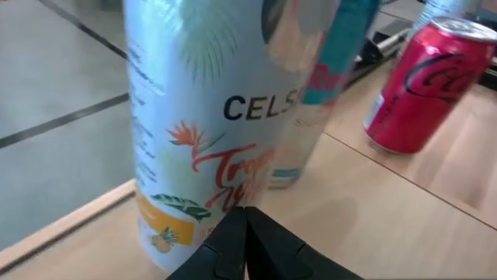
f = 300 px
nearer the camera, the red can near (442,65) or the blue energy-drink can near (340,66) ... The blue energy-drink can
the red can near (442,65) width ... 2.5in
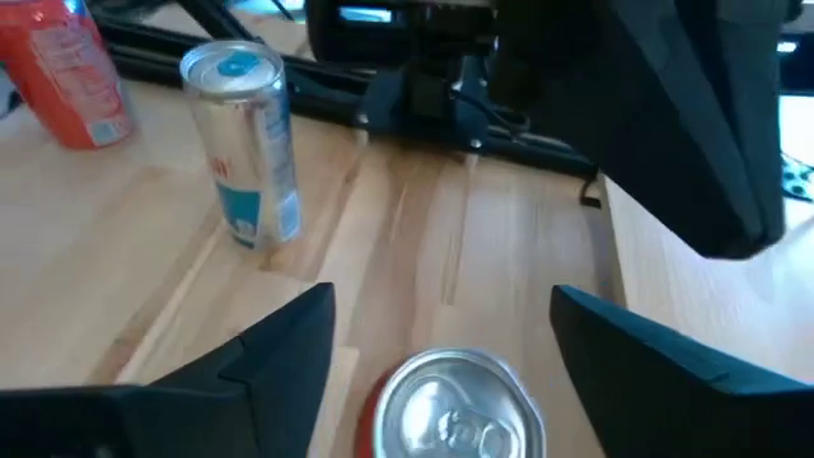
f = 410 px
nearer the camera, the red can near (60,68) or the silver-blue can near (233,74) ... The silver-blue can
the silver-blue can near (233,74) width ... 1.9in
